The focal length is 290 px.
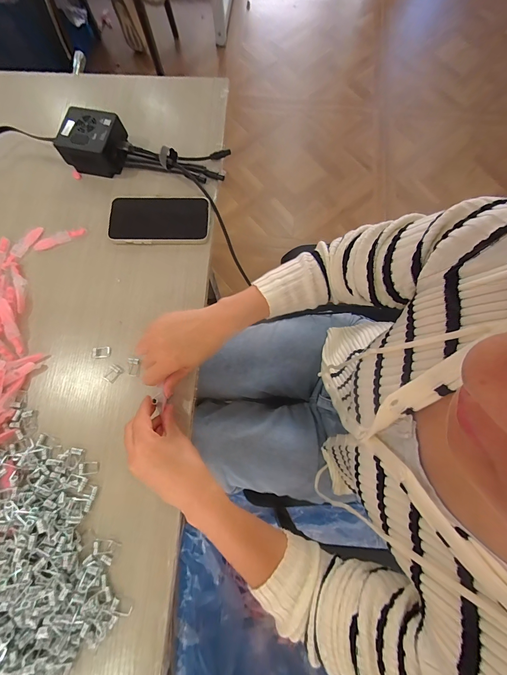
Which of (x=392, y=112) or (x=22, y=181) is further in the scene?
(x=392, y=112)

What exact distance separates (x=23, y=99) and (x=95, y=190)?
267 millimetres

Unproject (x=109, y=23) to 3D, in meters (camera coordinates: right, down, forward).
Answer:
(-0.732, -1.605, 1.486)

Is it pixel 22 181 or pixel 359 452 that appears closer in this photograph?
pixel 359 452

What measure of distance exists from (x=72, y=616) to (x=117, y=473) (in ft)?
0.460

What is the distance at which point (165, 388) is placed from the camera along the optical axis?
347 millimetres

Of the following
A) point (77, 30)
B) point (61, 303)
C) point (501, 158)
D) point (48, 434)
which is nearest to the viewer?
point (48, 434)

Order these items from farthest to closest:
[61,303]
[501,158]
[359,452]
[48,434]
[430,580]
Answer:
[501,158] → [61,303] → [48,434] → [359,452] → [430,580]

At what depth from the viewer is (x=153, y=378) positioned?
0.339 m

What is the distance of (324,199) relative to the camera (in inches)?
53.22

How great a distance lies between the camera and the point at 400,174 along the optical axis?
1.435 metres

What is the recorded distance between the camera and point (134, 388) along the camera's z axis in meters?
0.378

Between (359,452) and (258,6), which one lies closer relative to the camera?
(359,452)

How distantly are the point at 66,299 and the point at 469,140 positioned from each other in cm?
198.3

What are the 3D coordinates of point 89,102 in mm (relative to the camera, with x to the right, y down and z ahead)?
(-295, -424, 524)

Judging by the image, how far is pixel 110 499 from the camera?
0.347 meters

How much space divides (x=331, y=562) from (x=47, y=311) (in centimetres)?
47.7

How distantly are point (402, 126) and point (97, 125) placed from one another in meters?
1.609

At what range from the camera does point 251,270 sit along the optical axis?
135.2 cm

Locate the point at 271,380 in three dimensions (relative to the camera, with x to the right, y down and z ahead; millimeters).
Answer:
(31, 72, 495)

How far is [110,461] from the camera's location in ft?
1.176

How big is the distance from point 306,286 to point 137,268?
0.240m

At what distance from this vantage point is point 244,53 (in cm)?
155.7
